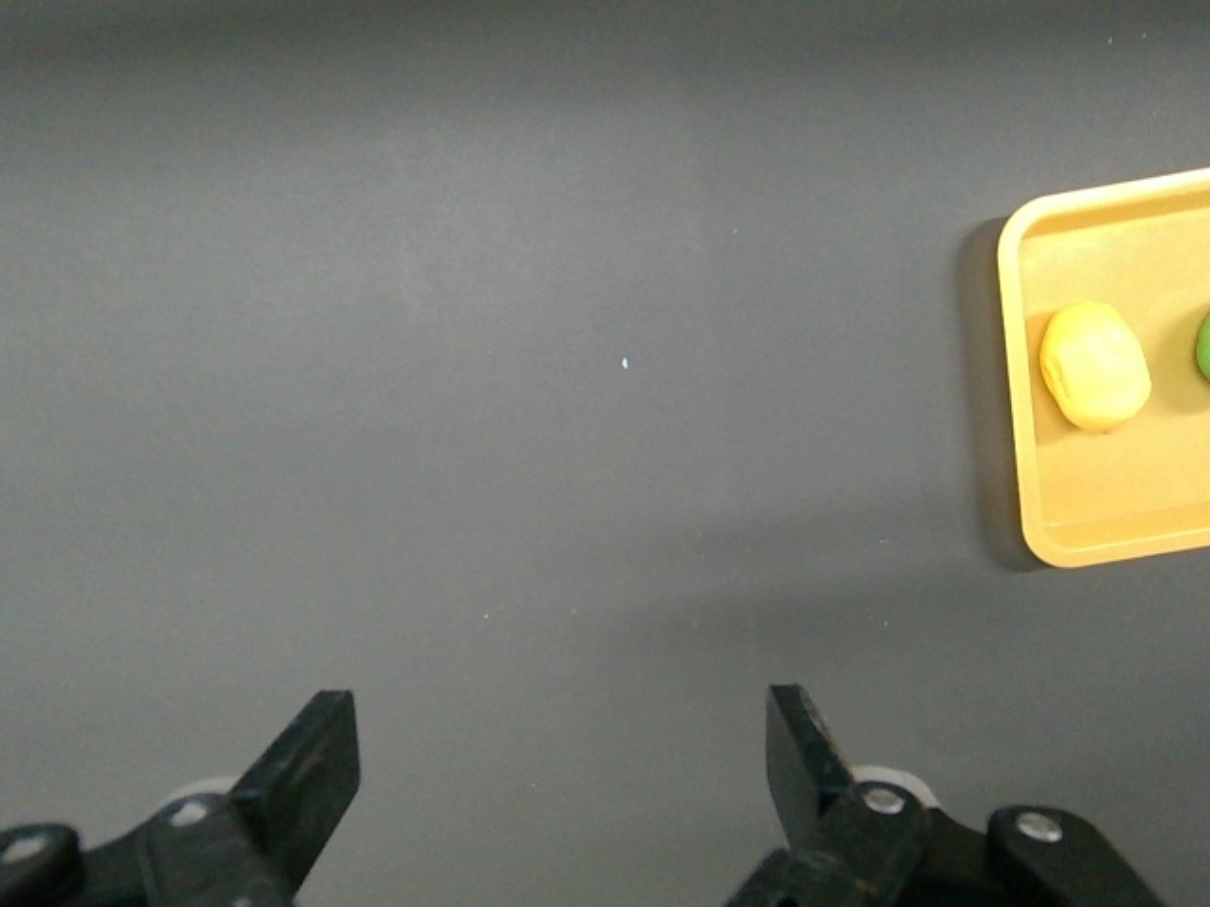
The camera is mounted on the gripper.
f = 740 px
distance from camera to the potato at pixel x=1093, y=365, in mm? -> Approx. 472 mm.
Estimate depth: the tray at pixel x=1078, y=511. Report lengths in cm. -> Approx. 54.3 cm.
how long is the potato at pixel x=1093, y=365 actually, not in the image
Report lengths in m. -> Approx. 0.085 m.
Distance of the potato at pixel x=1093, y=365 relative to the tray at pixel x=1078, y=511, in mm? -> Approx. 127 mm.
